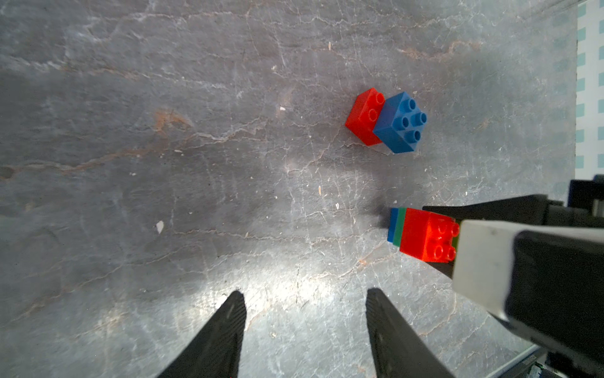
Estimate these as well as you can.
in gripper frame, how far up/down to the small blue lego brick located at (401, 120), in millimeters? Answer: 57 mm up.
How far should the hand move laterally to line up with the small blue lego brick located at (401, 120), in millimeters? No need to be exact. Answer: 73 mm right.
